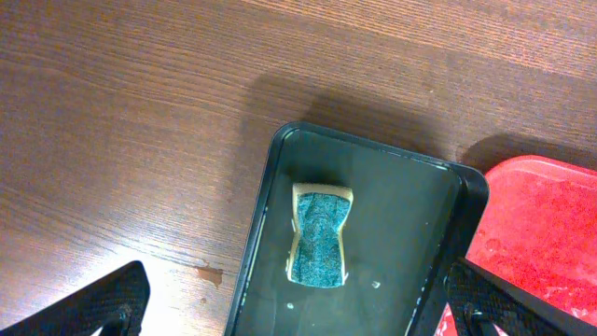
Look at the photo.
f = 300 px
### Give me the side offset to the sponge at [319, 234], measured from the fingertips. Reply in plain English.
1.7 centimeters to the right or so.

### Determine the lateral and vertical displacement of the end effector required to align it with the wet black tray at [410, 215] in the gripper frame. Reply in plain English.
Go 10.7 centimeters to the right and 9.8 centimeters down.

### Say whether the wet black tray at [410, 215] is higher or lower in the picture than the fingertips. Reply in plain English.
In the picture, the wet black tray at [410, 215] appears higher than the fingertips.

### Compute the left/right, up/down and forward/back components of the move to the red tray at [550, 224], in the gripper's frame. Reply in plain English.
Using the gripper's own axes, the move from the fingertips to the red tray at [550, 224] is 24.2 centimeters to the right, 10.4 centimeters down and 16.7 centimeters forward.

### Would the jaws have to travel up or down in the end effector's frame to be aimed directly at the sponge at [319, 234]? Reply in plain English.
To aim directly at the sponge at [319, 234], the end effector must shift, in its own frame, down.

